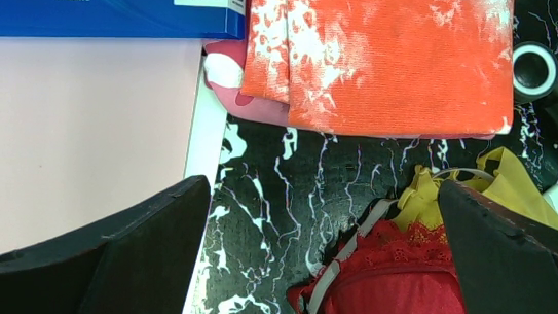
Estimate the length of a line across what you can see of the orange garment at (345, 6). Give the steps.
True size ≈ 22.0 cm
Endpoints: (251, 3), (512, 13)
Size in pixels = √((512 - 251)² + (13 - 3)²) = 261 px
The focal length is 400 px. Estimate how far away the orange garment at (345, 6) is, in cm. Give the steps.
Distance from the camera = focal length × true size / size in pixels = 400 × 22.0 / 261 = 33.7 cm
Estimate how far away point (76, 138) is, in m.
0.328
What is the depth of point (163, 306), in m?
0.109
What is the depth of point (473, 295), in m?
0.117
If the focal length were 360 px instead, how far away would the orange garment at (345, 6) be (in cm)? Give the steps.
Distance from the camera = focal length × true size / size in pixels = 360 × 22.0 / 261 = 30.3 cm
